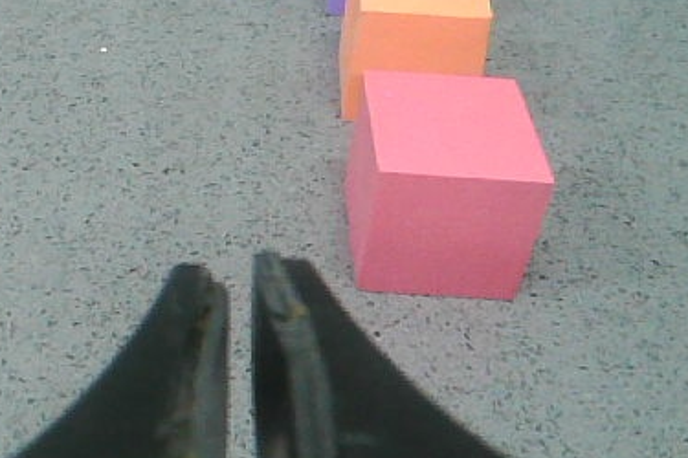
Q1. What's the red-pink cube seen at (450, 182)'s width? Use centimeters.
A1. 7.9 cm

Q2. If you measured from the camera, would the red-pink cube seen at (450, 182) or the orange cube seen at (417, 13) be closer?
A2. the red-pink cube

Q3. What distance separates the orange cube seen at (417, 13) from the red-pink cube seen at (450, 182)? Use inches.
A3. 4.1 in

